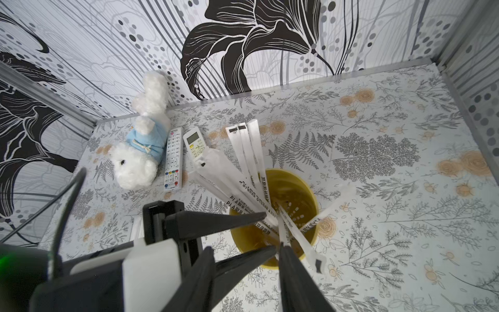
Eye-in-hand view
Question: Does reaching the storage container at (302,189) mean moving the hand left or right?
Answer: Right.

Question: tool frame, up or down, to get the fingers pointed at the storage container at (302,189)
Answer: Down.

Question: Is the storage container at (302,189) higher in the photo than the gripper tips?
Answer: Yes.

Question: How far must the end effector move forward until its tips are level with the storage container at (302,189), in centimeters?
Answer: 13.6 cm.

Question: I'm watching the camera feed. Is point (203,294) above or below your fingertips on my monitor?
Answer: Below.

